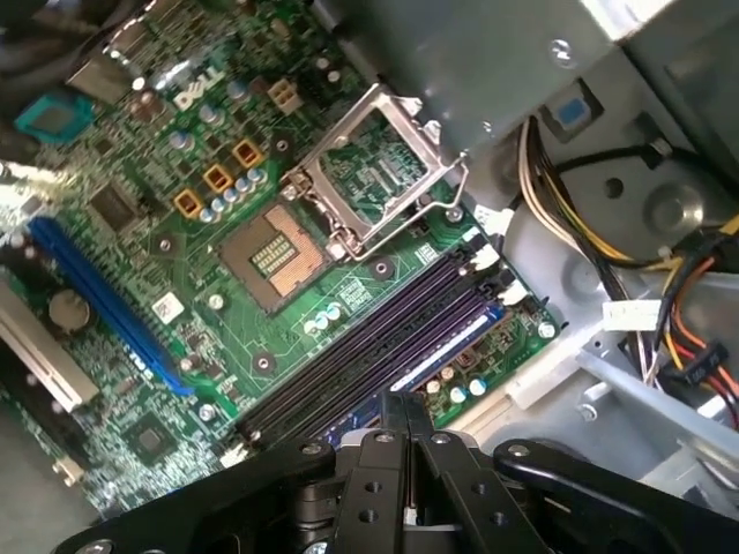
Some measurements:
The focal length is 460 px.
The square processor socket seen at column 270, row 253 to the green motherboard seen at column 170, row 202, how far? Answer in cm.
Approximately 5.5 centimetres.

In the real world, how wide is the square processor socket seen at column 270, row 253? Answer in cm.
I'd put it at 4.0 centimetres.

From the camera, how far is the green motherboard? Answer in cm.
It's about 22.0 centimetres away.

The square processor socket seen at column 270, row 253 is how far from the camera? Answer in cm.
Looks like 22.1 centimetres.

